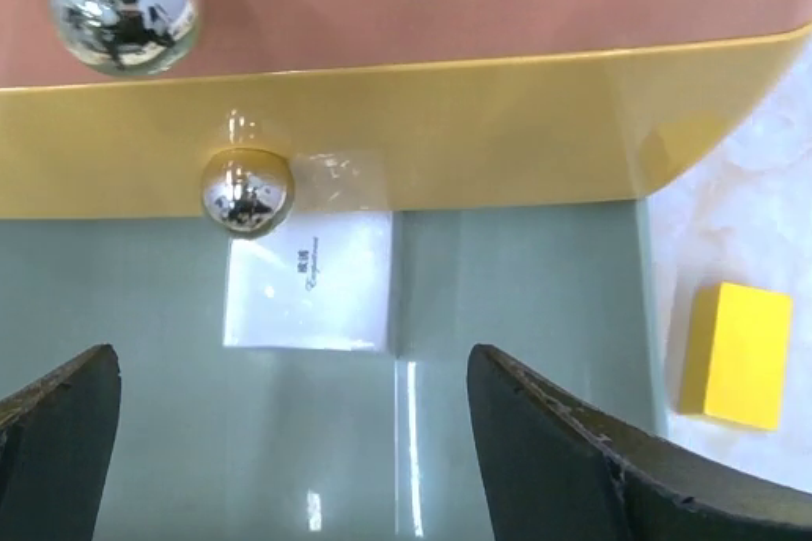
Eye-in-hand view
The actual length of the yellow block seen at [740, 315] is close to 5 cm.
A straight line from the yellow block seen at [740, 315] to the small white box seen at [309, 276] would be 16 cm long.
